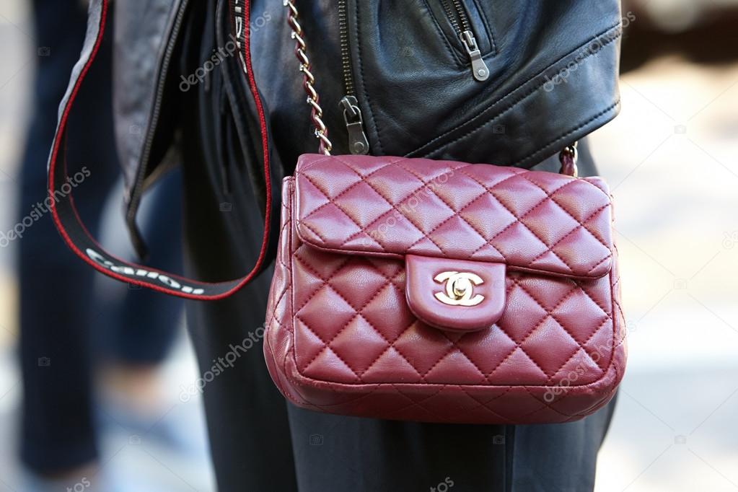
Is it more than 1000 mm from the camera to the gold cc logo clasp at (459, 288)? nope
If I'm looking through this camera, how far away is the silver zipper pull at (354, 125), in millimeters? 604 mm
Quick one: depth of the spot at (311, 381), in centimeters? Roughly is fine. 55 cm
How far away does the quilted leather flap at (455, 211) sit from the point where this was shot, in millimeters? 568 mm
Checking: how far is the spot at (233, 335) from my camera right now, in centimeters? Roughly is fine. 81 cm
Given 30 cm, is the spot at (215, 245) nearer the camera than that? nope
